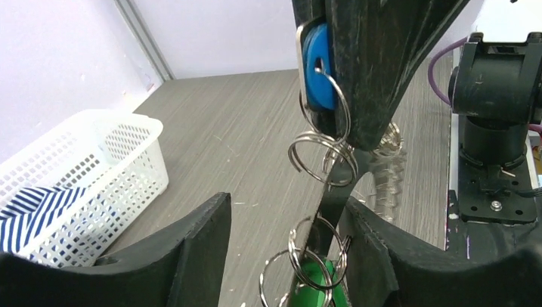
Let me know the depth of the point at (118,90). Approximately 82.6 cm
Estimate the camera's range to the point at (195,66). Approximately 87.6 cm
From this vantage point, how far off is the point at (207,230)? Approximately 10.3 cm
I'd like the distance from the camera to the point at (422,129). Approximately 46.0 cm
